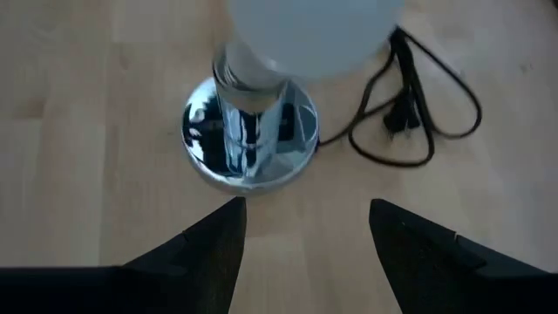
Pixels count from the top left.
Query: Are my finger tips less than 14 centimetres off from the bulb? True or false?
Result: true
